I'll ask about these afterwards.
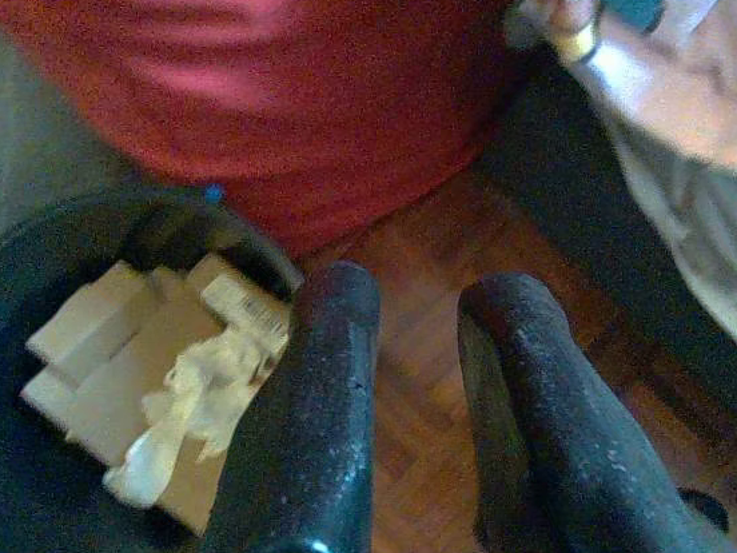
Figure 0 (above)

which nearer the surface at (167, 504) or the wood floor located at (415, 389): the surface at (167, 504)
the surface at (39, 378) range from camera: 45 cm
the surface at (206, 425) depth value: 49 cm
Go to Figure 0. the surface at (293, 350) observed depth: 7 cm
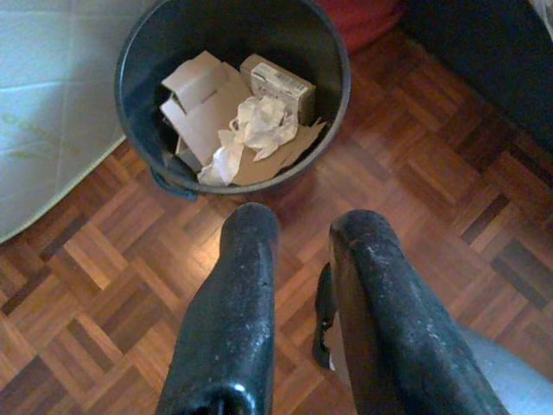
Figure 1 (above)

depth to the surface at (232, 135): 56 cm
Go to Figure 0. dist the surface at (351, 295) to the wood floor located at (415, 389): 58 cm
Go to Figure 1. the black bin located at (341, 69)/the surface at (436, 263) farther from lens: the surface at (436, 263)
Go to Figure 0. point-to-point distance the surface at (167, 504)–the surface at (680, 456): 56 cm
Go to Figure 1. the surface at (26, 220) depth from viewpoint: 68 cm
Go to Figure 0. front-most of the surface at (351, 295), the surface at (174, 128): the surface at (351, 295)
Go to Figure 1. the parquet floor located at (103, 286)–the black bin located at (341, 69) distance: 58 cm
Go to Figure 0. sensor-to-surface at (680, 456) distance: 63 cm
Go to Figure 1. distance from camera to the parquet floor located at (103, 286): 67 cm
